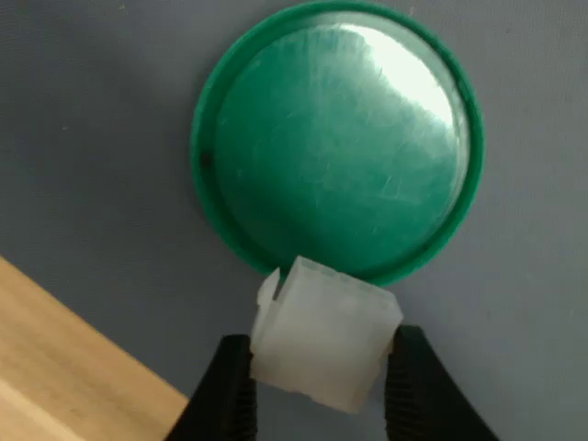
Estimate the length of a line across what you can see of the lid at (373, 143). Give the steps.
True size ≈ 8.8 cm
Edge pixels: (193, 124), (482, 155)
Size in the image = √((482 − 193)² + (155 − 124)²) = 291 px
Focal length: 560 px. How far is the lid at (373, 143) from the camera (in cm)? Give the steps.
Depth = focal length × true size / size in the image = 560 × 8.8 / 291 = 16.9 cm
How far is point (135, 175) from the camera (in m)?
0.182
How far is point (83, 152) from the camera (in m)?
0.181
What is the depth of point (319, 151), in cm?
17.4
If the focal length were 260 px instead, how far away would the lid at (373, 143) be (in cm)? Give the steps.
Depth = focal length × true size / size in the image = 260 × 8.8 / 291 = 7.9 cm
